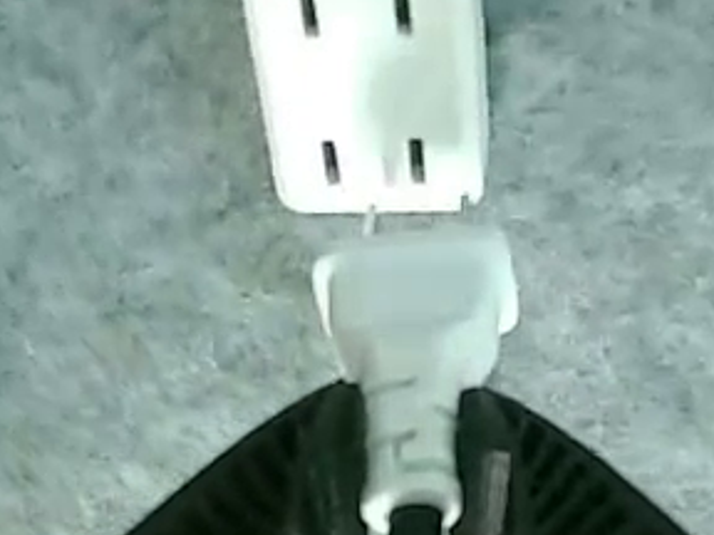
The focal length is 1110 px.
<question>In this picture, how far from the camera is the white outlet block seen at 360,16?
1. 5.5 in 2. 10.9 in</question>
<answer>1.</answer>
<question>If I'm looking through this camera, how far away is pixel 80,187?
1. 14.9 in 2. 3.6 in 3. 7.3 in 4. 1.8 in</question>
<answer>3.</answer>
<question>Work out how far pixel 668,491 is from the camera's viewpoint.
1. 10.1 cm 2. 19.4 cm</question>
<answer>2.</answer>
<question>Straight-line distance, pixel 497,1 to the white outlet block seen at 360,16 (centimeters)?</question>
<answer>2.7 cm</answer>
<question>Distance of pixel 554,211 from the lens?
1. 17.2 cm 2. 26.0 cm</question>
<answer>1.</answer>
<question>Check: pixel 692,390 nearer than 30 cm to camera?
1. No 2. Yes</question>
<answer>2.</answer>
